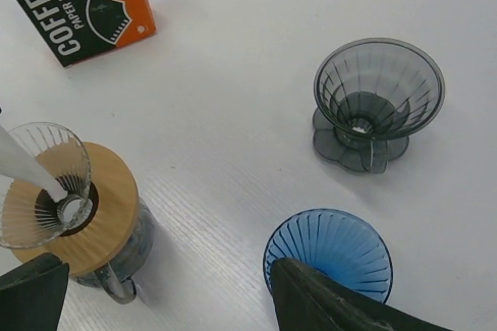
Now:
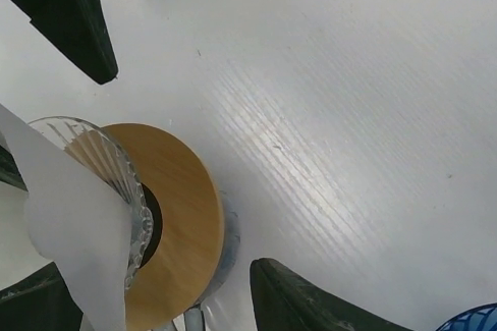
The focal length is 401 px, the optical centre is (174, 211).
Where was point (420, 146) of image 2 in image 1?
[260, 154]
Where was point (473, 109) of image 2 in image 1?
[285, 130]
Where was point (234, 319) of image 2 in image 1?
[158, 289]
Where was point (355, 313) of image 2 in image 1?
on the gripper
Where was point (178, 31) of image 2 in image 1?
[97, 103]
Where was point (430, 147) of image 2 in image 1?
[266, 154]
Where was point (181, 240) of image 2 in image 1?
[112, 205]
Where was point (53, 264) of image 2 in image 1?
on the gripper
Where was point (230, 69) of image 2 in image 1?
[136, 123]
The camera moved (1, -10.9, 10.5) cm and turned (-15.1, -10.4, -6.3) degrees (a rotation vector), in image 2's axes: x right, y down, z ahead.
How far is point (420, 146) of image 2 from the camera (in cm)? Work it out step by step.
Match in image 1: (260, 154)
Lens distortion: small
With the camera's turn undone = (260, 154) rotated by (15.1, 10.4, 6.3) degrees = (364, 48)
Shift in y = 48 - 146 = -98 px
Pixels from centre = 48 - 211 = -163 px
Depth = (focal length * move down - pixels from centre * move ahead) / shift = (401 * (-10.9) - (-163) * 10.5) / (-98) = (-4370.9 - (-1711.5)) / (-98) = -2659.4 / (-98) = 27.1 cm
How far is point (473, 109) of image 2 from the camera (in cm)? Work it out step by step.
Match in image 1: (285, 130)
Lens distortion: small
With the camera's turn undone = (285, 130) rotated by (15.1, 10.4, 6.3) degrees = (401, 19)
Shift in y = 19 - 109 = -90 px
Pixels from centre = 19 - 211 = -192 px
Depth = (focal length * move down - pixels from centre * move ahead) / shift = (401 * (-10.9) - (-192) * 10.5) / (-90) = (-4370.9 - (-2016)) / (-90) = -2354.9 / (-90) = 26.2 cm
